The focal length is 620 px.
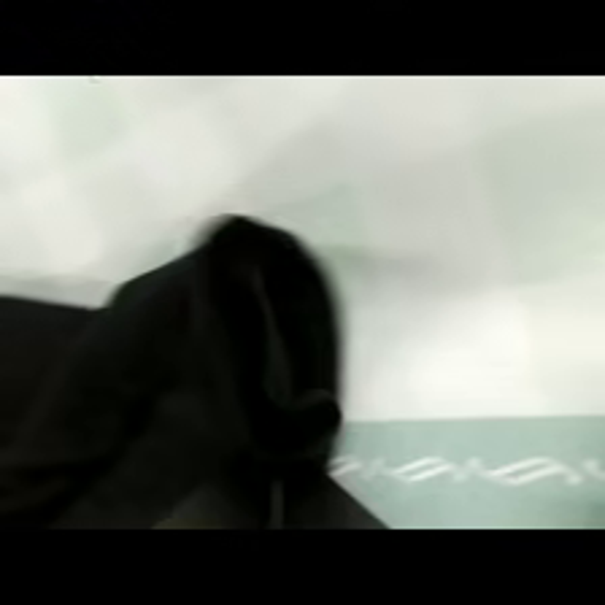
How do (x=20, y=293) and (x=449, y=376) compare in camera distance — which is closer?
(x=449, y=376)

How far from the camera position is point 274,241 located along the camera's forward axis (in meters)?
0.219

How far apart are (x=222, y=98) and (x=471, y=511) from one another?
167 millimetres

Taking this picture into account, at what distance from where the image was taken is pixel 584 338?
0.178 meters

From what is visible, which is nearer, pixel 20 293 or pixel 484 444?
pixel 484 444

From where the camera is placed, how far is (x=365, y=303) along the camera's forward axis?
0.211 m

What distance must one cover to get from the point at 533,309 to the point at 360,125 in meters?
0.074

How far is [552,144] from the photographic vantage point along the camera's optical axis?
16.0 cm

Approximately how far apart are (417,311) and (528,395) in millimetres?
43

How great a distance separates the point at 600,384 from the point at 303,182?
10.8 centimetres

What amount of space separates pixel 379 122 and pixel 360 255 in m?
0.043

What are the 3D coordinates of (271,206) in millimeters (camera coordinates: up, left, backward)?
(45, -3, -213)

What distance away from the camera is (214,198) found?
0.734 ft

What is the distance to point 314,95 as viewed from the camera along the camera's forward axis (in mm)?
186

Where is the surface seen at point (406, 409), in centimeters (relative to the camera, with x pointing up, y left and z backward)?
(-2.6, -5.1, -22.0)

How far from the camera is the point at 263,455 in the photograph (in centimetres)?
18.0

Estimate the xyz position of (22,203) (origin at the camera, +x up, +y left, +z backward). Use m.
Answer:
(0.060, 0.108, -0.280)

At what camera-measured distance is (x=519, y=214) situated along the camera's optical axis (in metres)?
0.172

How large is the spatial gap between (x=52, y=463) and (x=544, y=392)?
0.680ft

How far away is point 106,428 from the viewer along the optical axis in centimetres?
27.3
